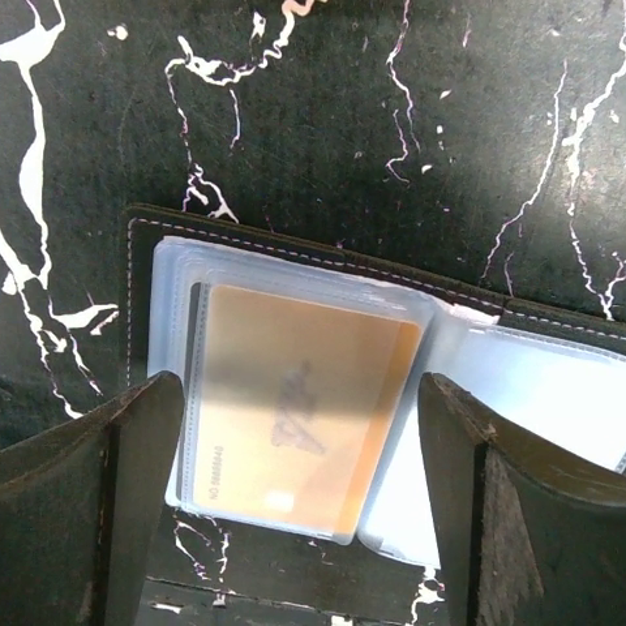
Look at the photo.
What about the card holder located at 234,290, within 4.4 cm of the jaw tips?
=> yes
The yellow card closer than 2 cm to the fingertips?
=> yes
